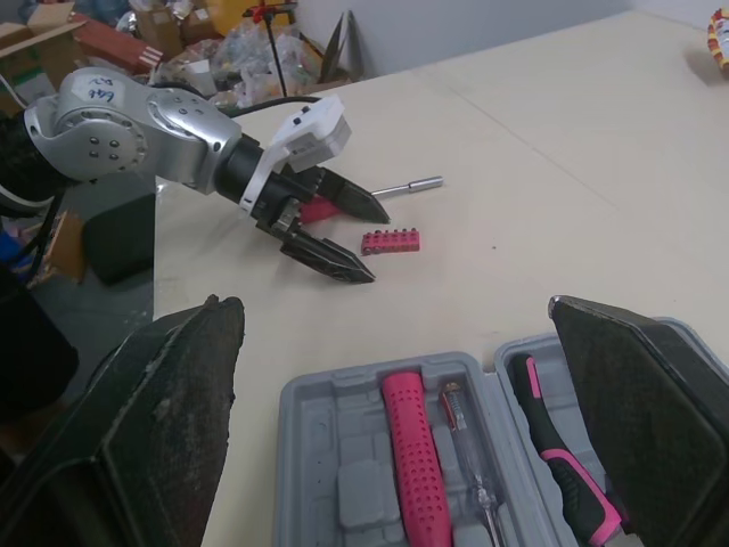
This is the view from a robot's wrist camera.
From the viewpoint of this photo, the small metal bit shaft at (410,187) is 431 millimetres away.
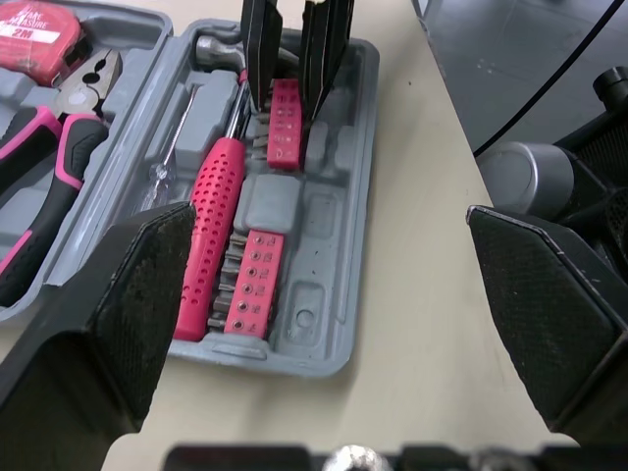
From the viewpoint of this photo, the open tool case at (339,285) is 174 millimetres away.
